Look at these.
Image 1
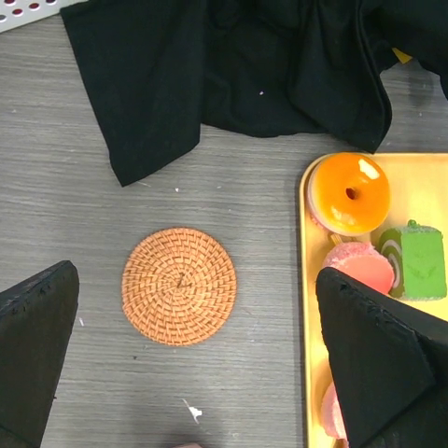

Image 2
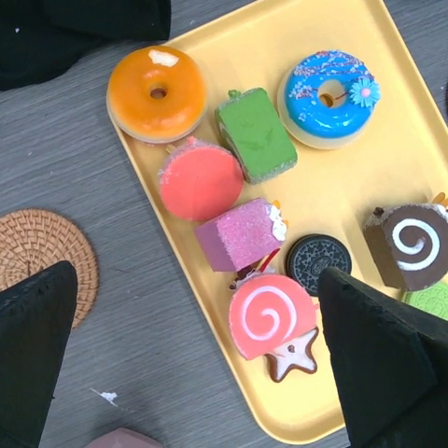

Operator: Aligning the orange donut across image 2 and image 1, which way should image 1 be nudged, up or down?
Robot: Up
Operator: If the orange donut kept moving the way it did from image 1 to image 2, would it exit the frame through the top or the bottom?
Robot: The top
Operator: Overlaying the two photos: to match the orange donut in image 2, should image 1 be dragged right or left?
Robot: Left
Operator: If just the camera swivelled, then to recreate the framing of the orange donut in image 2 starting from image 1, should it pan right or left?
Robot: Right
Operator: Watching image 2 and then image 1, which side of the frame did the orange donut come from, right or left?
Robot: Left
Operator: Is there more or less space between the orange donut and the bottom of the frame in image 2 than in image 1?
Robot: More
